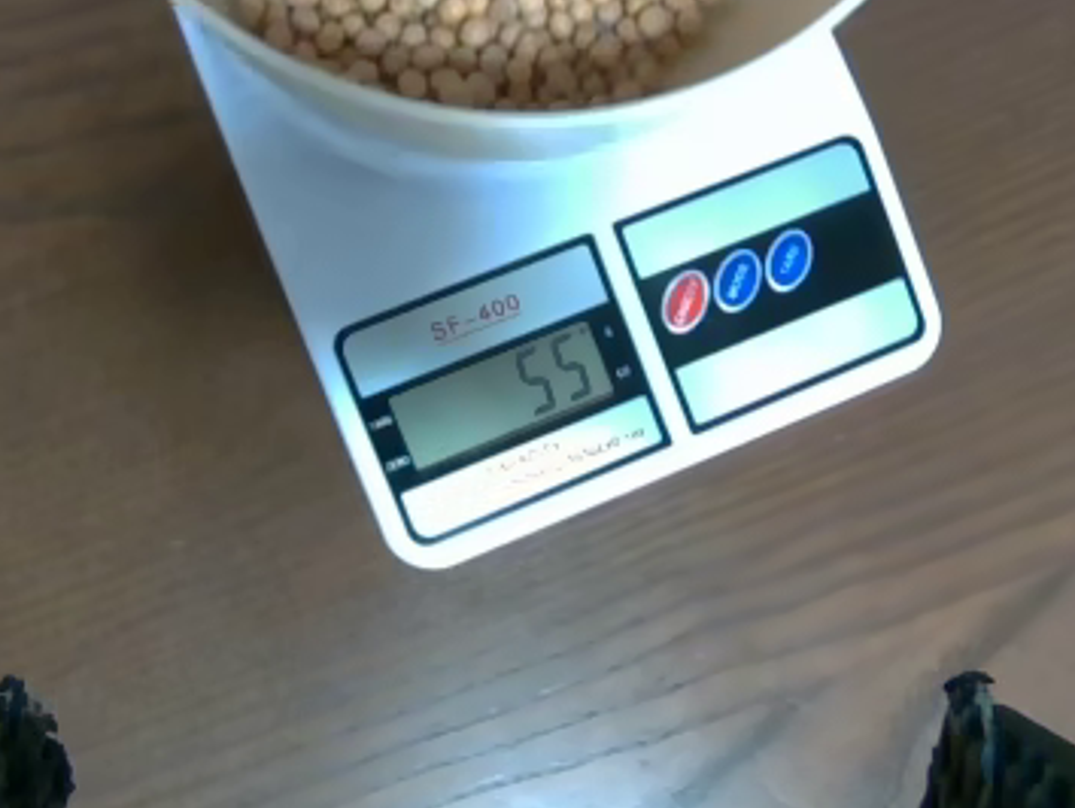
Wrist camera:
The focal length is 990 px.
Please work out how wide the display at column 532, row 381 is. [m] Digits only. 0.019
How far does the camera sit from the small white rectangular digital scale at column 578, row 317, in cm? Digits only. 24.5
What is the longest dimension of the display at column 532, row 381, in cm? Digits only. 5.2
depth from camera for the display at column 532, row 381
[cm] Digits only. 24.3
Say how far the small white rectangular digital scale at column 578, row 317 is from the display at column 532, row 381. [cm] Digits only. 1.9
